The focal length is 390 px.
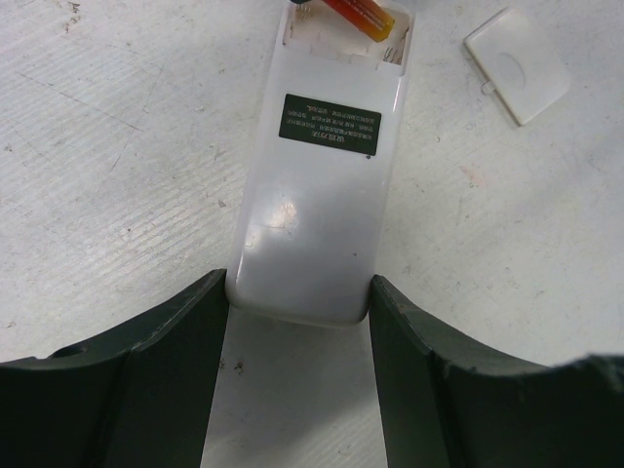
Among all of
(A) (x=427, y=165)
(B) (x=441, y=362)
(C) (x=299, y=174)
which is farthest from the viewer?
(A) (x=427, y=165)

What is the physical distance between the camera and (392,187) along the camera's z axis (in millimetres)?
167

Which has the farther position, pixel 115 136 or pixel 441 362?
pixel 115 136

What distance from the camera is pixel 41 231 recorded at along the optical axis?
0.142 metres

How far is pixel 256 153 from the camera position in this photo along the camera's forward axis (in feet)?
0.461

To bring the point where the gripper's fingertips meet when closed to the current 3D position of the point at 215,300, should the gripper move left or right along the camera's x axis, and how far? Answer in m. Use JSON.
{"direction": "left", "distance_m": 0.027}

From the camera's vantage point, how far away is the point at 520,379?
42 millimetres

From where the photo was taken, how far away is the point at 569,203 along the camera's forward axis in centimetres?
18.3

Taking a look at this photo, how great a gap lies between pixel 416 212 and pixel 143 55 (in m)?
0.130

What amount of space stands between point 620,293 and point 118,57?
25.2 cm

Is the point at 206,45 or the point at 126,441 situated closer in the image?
the point at 126,441

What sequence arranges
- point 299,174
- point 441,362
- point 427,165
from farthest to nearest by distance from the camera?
point 427,165, point 299,174, point 441,362

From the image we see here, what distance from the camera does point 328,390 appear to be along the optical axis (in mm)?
159

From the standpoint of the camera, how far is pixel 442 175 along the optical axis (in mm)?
172

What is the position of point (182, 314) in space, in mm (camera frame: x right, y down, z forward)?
(-33, 20, 99)

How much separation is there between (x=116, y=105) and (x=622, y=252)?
0.241 metres

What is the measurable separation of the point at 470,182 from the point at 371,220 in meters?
0.063

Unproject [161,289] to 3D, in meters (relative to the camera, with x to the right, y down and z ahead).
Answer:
(-0.058, 0.020, 0.149)

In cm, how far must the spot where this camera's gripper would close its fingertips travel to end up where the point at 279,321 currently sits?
2.0

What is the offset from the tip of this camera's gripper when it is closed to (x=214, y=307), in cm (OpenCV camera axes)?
(-2.7, 0.6, -2.3)

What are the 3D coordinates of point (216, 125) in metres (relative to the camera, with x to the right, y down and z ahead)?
(-0.038, -0.046, 0.154)

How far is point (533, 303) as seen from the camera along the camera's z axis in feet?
0.584

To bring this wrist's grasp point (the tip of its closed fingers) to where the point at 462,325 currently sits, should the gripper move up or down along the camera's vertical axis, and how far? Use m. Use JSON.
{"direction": "down", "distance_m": 0.022}

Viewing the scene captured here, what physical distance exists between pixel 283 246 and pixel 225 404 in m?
0.069

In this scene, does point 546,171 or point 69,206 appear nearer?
point 69,206

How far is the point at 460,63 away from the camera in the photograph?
6.89 inches

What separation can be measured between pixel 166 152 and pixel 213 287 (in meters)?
0.061
